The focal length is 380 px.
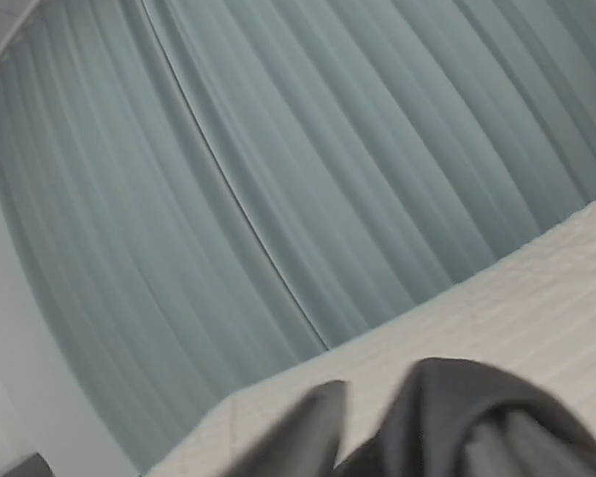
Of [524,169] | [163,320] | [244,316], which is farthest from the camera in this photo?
[163,320]

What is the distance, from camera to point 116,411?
2176 mm

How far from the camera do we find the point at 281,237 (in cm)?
159.0

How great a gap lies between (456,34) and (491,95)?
10.84 inches

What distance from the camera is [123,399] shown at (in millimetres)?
2132

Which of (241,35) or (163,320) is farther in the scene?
(163,320)

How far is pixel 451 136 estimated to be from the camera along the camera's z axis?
4.221 ft

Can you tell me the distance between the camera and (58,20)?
1.94 metres

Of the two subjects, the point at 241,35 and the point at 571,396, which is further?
the point at 241,35

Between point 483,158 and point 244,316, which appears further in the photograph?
point 244,316

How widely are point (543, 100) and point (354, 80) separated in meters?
0.74

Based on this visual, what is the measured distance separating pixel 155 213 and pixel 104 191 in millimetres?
360

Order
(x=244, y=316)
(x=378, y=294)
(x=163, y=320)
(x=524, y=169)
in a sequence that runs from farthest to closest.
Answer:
(x=163, y=320)
(x=244, y=316)
(x=378, y=294)
(x=524, y=169)

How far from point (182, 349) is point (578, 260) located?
5.776 ft

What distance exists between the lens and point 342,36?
1.37 meters

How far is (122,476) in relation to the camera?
213.4 centimetres

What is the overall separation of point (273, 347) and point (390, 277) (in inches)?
24.06

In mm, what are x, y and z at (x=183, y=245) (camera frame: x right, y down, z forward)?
(-528, 36, 1770)

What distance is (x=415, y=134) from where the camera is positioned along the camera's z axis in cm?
133.1

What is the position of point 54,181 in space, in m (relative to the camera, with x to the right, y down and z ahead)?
(-1.425, -0.285, 2.061)

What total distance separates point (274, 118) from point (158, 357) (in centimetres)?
134.4

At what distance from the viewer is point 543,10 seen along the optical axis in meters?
1.08

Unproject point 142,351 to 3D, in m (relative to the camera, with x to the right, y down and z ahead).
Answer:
(-0.833, 0.602, 1.993)
